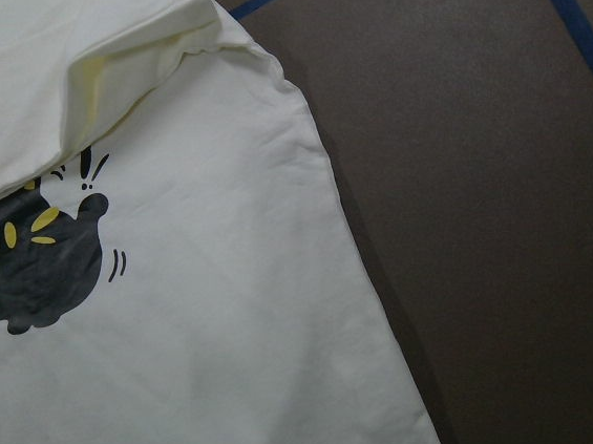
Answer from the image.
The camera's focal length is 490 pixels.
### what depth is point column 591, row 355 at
It's about 21.0 cm away.

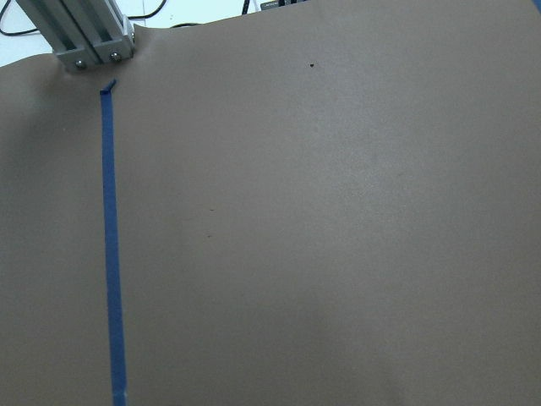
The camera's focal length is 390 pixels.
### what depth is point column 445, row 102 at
It's about 32.2 cm away.

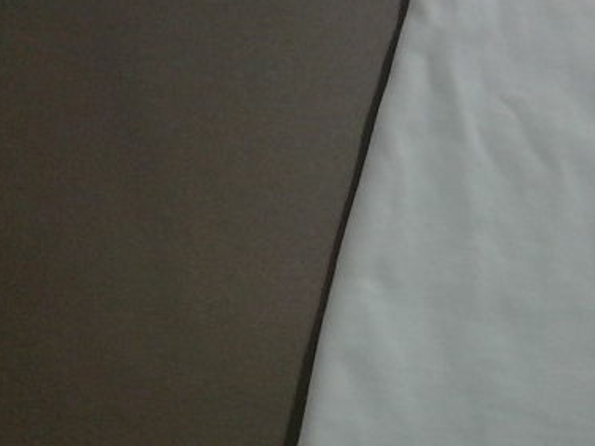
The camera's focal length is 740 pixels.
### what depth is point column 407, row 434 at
It's about 19.2 cm away.

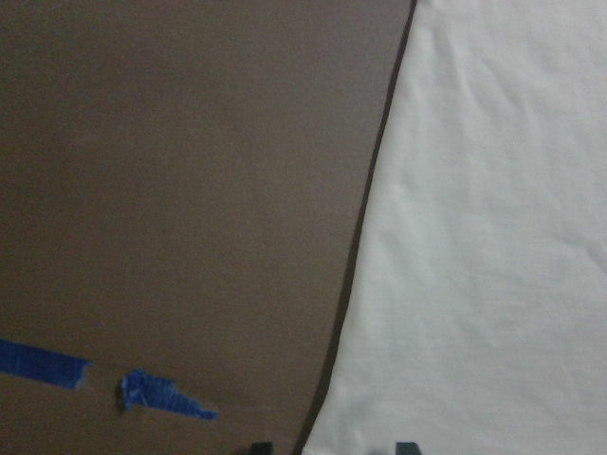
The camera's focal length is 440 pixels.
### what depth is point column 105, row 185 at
It's about 15.5 cm away.

